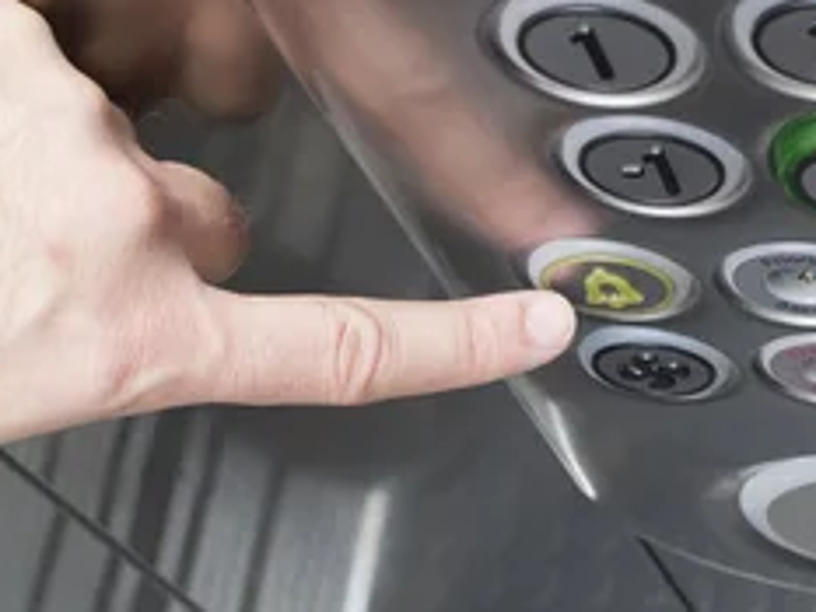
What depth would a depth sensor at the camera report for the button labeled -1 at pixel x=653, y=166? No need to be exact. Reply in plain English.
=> 0.56 metres or so.
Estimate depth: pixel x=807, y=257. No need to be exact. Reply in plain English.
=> Estimated at 0.57 metres.
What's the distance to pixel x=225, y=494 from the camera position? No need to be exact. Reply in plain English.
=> That's 0.71 metres.
